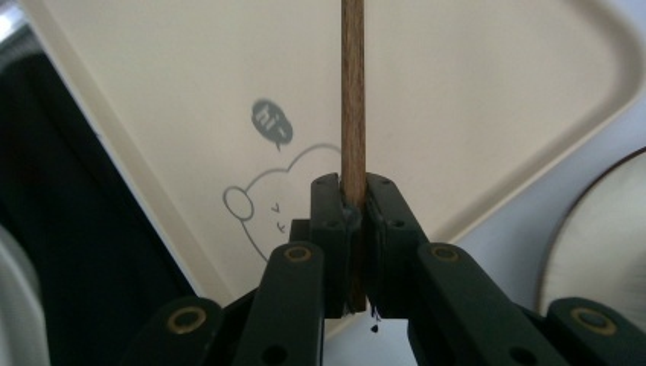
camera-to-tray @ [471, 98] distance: 19.0 cm
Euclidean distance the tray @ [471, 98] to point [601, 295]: 11.8 cm
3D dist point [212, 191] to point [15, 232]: 16.5 cm
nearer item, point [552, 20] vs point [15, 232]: point [552, 20]
